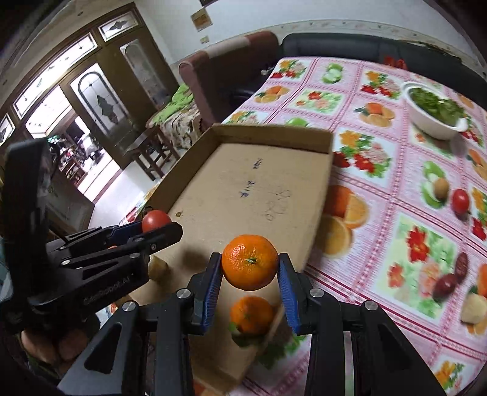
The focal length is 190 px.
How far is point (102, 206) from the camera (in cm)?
207.0
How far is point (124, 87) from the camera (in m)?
1.87
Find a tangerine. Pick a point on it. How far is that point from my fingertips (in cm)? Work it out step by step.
Where the fingertips would meet: pixel (250, 261), depth ≈ 12.9 cm
Tangerine: pixel (249, 265), depth ≈ 10.4 cm
Ahead = object depth − fingertip depth = 10.4 − 12.9 = -2.5 cm
Right of the fingertips ≈ -0.1 cm
Down from the fingertips ≈ -0.5 cm
Total distance = √(ahead² + right² + down²) = √((-2.5)² + (-0.1)² + (-0.5)²) = 2.6 cm
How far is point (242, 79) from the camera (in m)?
1.20
